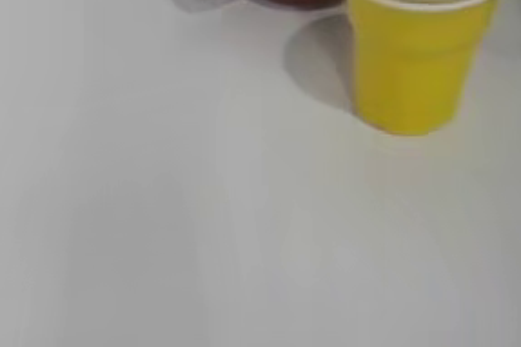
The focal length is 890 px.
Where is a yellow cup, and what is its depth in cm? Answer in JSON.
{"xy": [423, 15], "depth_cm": 36.3}
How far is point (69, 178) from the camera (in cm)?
40.6
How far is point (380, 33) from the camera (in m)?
0.379
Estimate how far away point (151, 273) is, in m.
0.366
